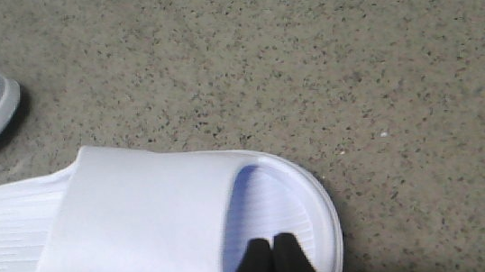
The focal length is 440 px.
1. How far from the camera would you say the slipper located at (114, 249) is?
7.4 in
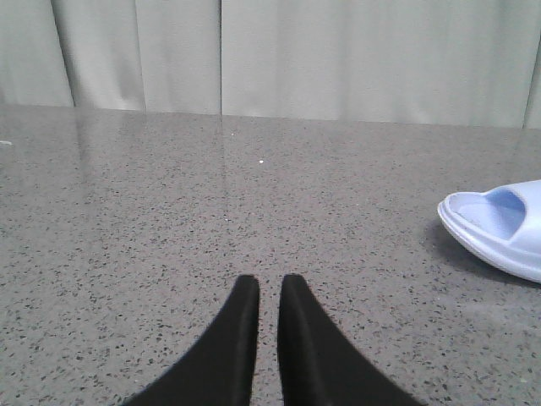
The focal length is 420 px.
2. How far from the camera would you say the slipper located at (496, 222) is?
11.6 in
